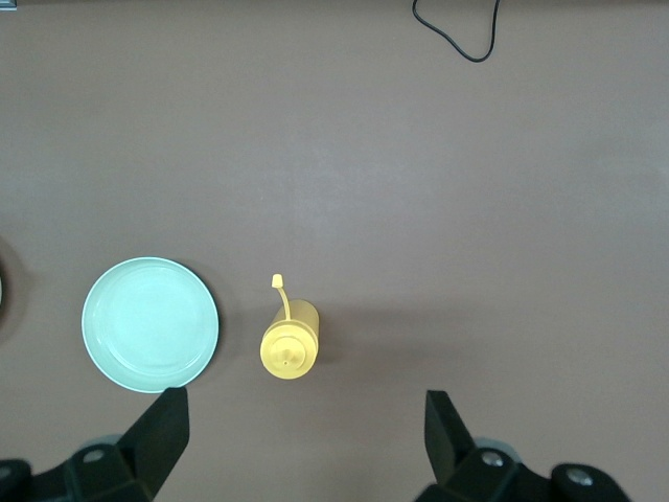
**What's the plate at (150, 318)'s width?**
roughly 7.7 inches

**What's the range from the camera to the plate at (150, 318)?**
roughly 23.4 inches

